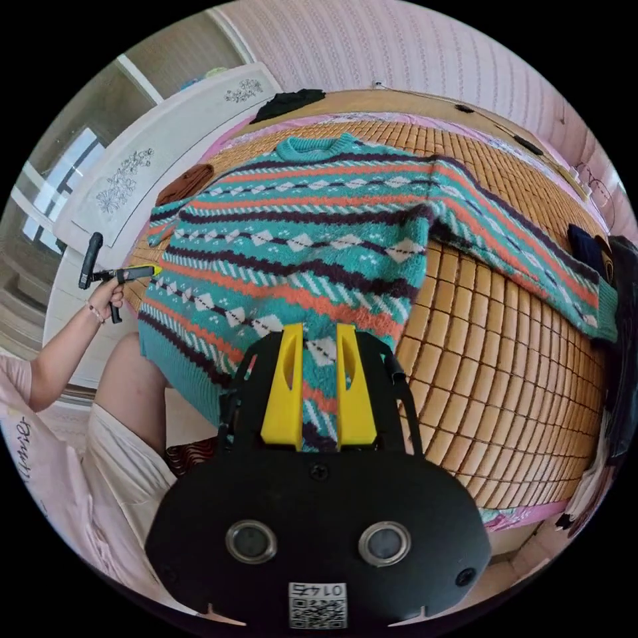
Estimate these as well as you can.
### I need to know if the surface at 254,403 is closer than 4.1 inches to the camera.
Yes.

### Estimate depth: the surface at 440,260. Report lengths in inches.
7.8

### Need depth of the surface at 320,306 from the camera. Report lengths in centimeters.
20.9

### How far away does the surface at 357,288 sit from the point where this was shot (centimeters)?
20.1

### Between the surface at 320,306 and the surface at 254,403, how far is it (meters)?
0.152

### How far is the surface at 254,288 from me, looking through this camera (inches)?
9.8

